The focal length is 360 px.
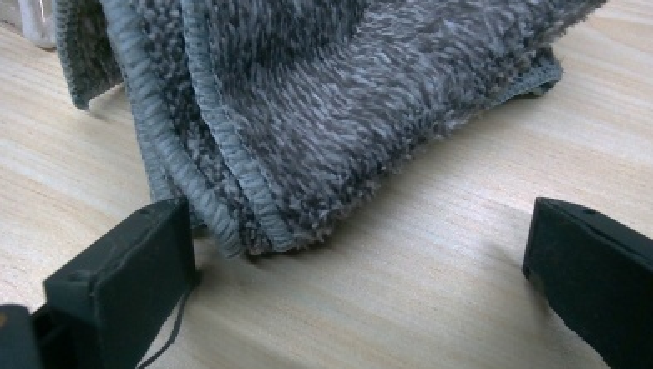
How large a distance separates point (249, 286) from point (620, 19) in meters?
0.174

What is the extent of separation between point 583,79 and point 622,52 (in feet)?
0.075

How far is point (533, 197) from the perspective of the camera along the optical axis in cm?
10.9

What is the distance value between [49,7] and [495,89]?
0.546 ft

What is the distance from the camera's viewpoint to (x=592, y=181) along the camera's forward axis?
0.111 metres

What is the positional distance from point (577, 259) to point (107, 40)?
135mm

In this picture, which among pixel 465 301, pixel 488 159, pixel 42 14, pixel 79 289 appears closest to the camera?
pixel 79 289

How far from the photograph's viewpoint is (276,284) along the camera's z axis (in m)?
0.097

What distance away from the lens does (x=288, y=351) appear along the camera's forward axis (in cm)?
9.0

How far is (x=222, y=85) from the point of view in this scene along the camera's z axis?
0.278ft

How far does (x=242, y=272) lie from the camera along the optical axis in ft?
0.324

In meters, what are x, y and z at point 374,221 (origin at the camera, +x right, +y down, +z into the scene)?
(0.014, 0.011, 0.106)

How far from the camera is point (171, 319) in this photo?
9.3cm

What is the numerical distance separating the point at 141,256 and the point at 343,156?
1.92 inches

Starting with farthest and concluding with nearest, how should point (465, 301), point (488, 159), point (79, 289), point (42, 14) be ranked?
point (42, 14)
point (488, 159)
point (465, 301)
point (79, 289)

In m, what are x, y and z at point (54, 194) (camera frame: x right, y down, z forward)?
(-0.084, 0.003, 0.111)

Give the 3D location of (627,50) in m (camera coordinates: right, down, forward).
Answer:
(0.114, -0.051, 0.137)

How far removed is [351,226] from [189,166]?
48 mm

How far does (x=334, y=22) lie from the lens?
0.108 m

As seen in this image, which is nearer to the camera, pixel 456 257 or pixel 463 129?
pixel 456 257

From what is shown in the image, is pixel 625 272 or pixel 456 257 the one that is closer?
pixel 625 272

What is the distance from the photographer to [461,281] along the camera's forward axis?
9.8 cm

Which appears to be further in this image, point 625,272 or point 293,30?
point 293,30
